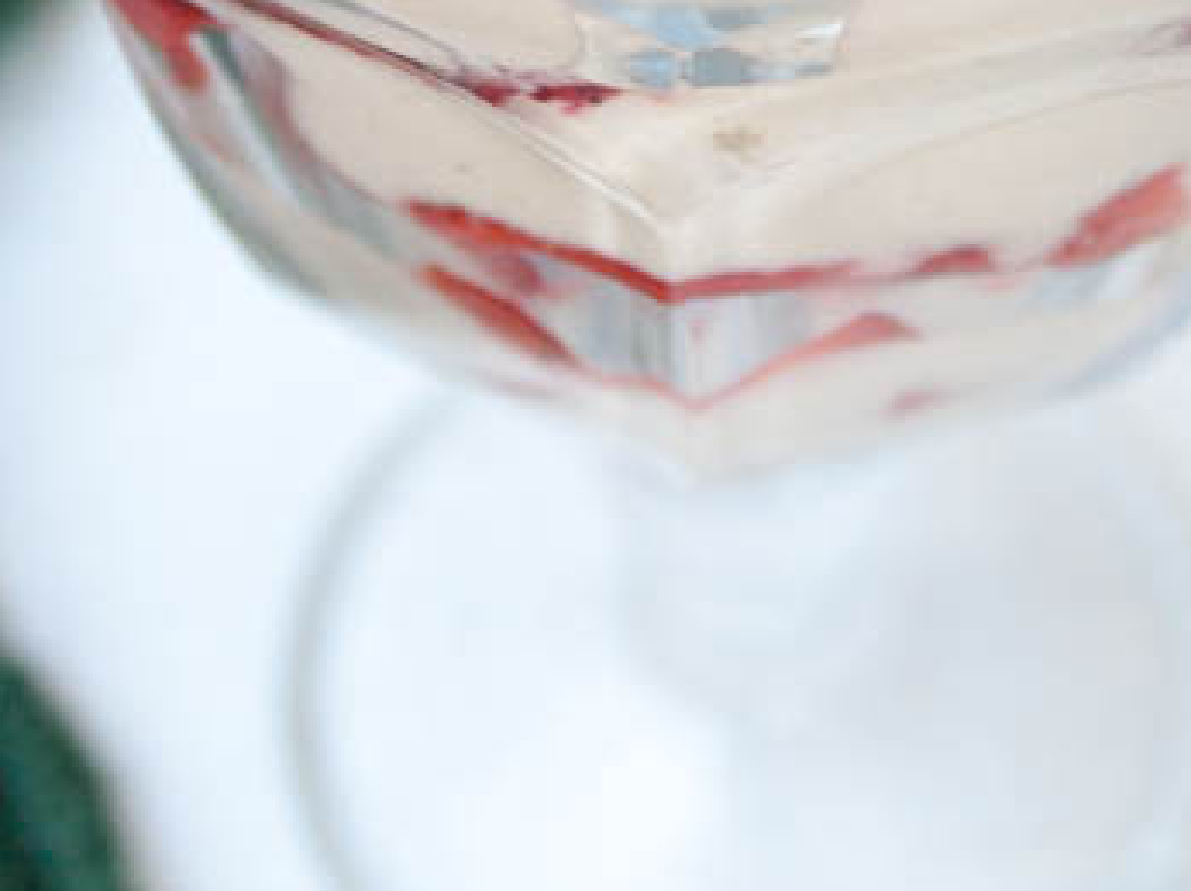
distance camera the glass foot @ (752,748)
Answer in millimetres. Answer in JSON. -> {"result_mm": 363}
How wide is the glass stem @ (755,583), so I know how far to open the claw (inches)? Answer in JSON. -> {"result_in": 0.7}
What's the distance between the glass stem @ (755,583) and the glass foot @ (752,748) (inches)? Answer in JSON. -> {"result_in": 0.4}
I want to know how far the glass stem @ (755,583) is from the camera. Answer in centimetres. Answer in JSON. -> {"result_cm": 36.3}
